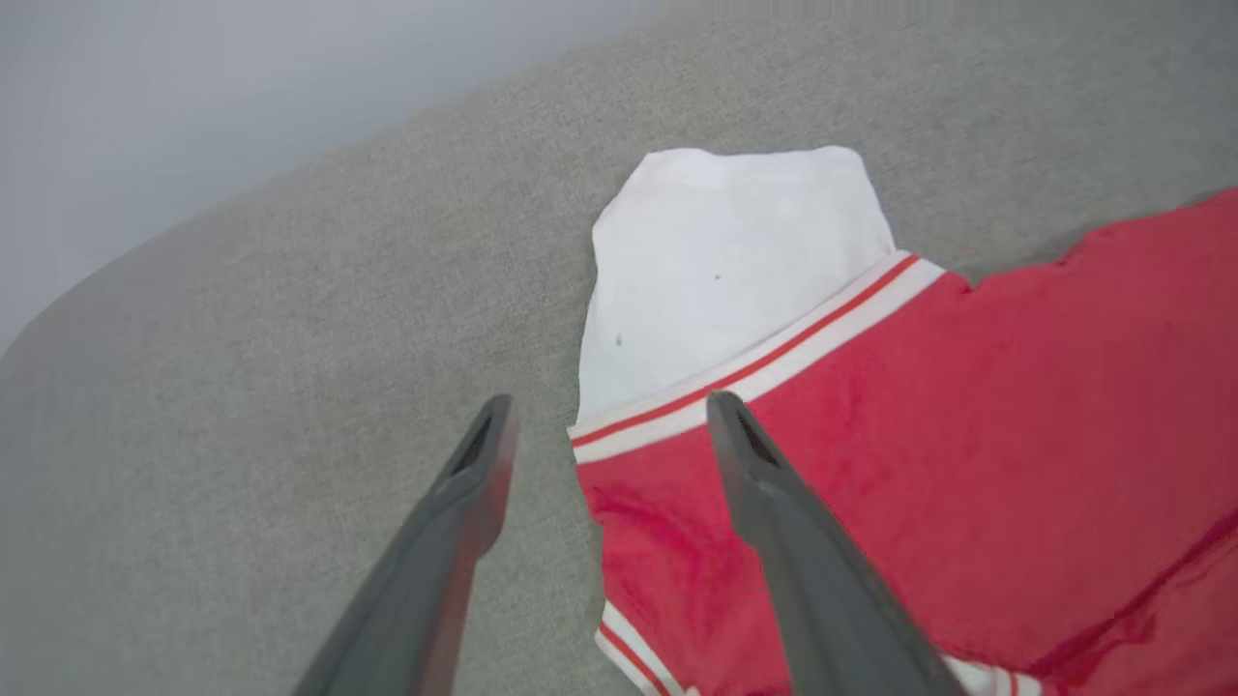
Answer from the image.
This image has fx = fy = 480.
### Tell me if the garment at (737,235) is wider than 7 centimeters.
Yes.

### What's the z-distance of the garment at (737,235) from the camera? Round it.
It's about 22 centimeters away.

